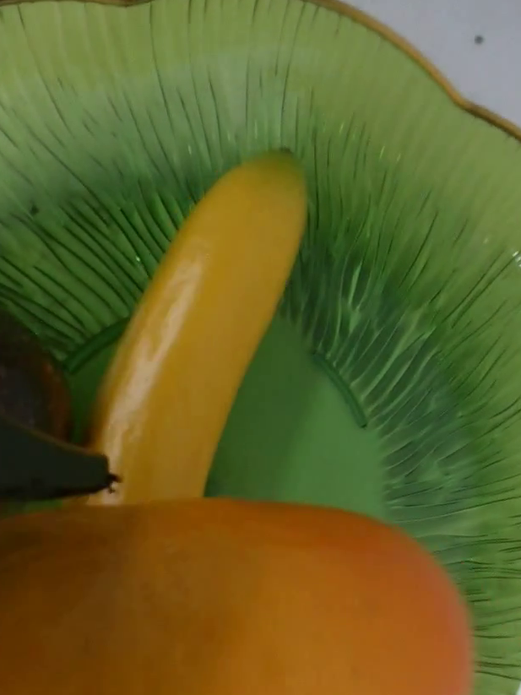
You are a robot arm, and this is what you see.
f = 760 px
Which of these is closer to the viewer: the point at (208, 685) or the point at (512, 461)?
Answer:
The point at (208, 685).
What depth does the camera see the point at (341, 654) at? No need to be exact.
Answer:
About 11 cm.
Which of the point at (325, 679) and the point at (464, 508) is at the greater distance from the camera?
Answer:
The point at (464, 508).
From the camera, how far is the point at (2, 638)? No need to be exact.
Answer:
About 10 cm.
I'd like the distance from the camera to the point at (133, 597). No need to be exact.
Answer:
About 10 cm.
